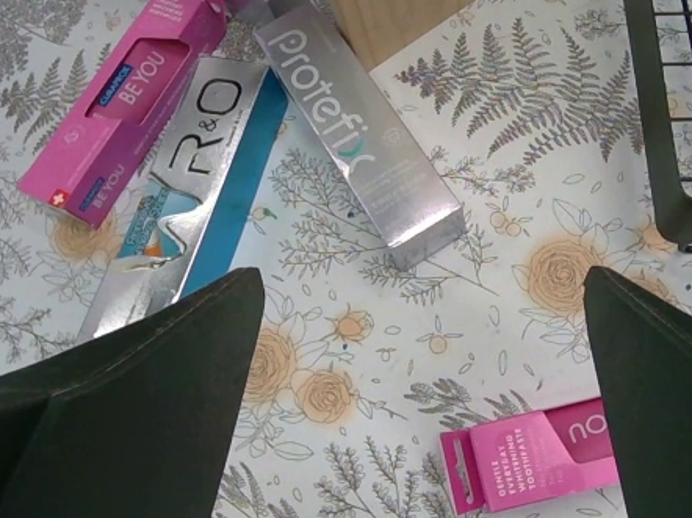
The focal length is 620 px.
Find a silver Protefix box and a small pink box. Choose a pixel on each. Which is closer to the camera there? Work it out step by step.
Silver Protefix box: at (406, 199), depth ≈ 31.6 cm
Small pink box: at (531, 457), depth ≈ 26.8 cm
Compare the depths: 26.8 < 31.6
Closer: small pink box
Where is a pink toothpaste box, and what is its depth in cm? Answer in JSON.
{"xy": [90, 157], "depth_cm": 35.6}
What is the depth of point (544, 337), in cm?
31.9
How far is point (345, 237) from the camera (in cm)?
35.3
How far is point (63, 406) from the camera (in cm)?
6.9
